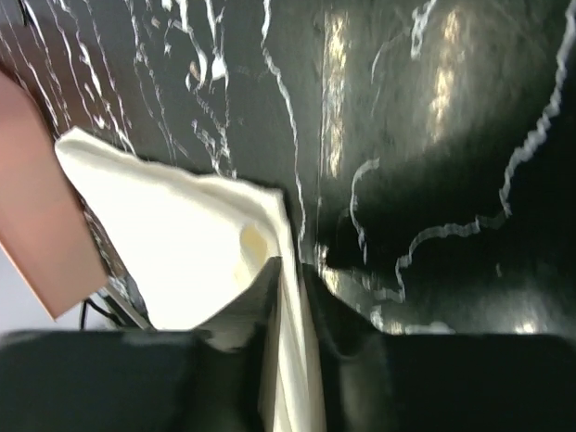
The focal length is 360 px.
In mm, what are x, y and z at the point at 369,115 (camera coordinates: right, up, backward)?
(23, 28, -101)

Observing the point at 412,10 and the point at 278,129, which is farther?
the point at 278,129

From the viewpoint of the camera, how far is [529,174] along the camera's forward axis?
3.13 inches

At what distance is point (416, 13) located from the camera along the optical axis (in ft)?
0.264

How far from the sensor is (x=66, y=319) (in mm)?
804

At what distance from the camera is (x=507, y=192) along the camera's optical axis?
8.4 centimetres

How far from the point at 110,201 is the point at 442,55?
24.5 cm

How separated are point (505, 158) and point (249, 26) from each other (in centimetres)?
8.5

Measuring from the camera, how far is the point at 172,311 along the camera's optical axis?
12.50 inches

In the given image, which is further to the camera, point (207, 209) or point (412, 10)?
point (207, 209)

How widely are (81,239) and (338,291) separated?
431 mm

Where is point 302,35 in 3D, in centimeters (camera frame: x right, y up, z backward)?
(0.4, 5.2, -10.4)

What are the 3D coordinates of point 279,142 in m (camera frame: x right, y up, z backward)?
(-0.003, 0.027, -0.132)

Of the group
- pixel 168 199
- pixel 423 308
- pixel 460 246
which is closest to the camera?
pixel 460 246

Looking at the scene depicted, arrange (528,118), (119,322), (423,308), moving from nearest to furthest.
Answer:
1. (528,118)
2. (423,308)
3. (119,322)

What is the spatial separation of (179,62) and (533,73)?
13.0 centimetres

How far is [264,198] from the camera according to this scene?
14.9 centimetres

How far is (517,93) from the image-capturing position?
7.4 cm

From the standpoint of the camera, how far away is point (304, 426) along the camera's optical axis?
228 millimetres

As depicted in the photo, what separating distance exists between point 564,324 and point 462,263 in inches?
1.09

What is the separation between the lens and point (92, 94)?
23.5cm

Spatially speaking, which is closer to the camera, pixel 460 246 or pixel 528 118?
pixel 528 118

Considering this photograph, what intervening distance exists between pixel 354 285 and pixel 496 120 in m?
0.081
